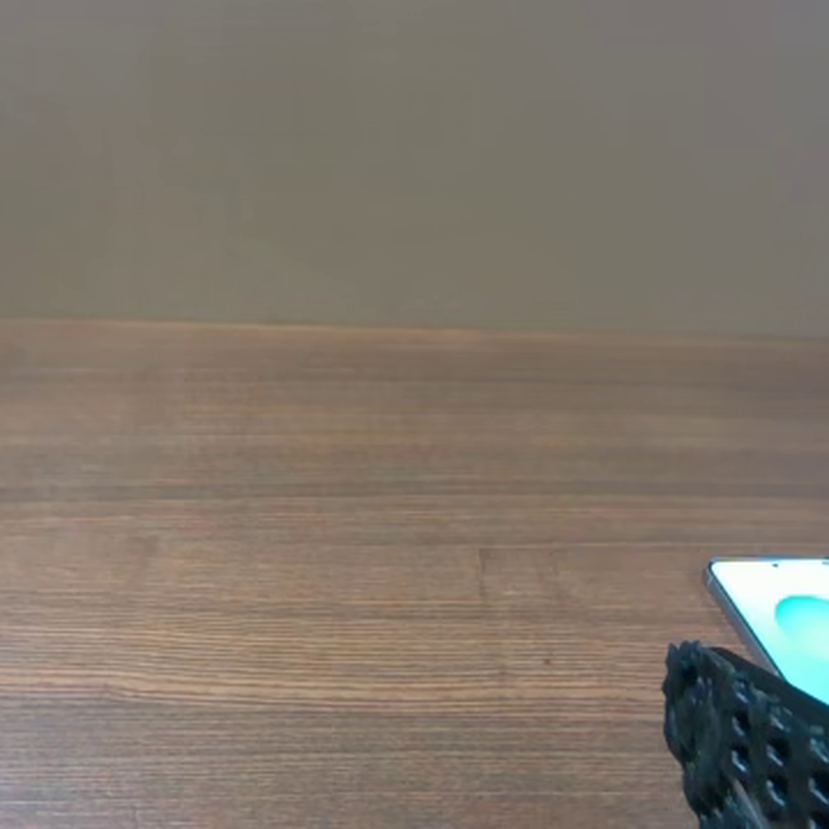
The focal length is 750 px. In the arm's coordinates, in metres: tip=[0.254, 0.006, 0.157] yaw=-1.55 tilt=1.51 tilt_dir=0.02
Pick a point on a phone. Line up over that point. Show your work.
Phone: pixel (804, 611)
Spot straight below the gripper: below the image
Offset right in the image ≈ 0.221 m
Offset up in the image ≈ 0.184 m
Image right, in the arm's axes = (cos(yaw), sin(yaw)) = (cos(-1.55), sin(-1.55)) = (0.021, -1.000)
Image up, in the arm's axes = (-sin(yaw), cos(yaw)) = (1.000, 0.021)
Move = offset right · image right + offset up · image up = 0.221 · (0.021, -1.000) + 0.184 · (1.000, 0.021) = (0.189, -0.217) m
Target = tip + move = (0.254, 0.006) + (0.189, -0.217) = (0.443, -0.211) m
Distance to move = √(0.189² + (-0.217)²) = 0.288 m
Lined up before moving (within 0.02 m)? 0.288 ≥ 0.02, so no
